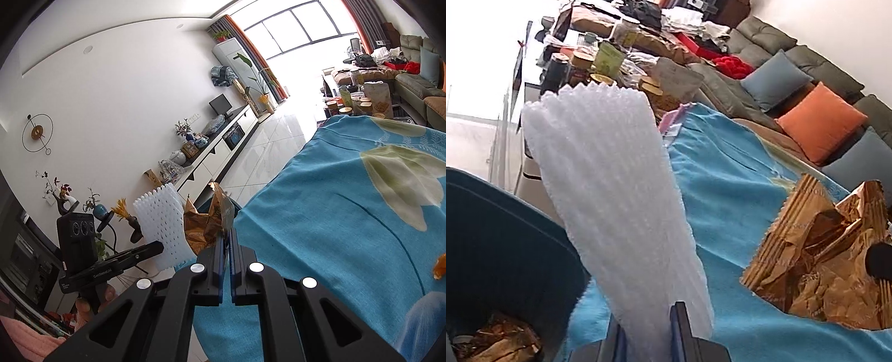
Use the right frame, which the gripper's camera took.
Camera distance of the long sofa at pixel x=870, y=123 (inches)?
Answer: 73.8 in
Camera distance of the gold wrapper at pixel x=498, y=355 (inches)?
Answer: 11.6 in
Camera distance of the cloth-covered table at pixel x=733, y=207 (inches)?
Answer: 14.0 in
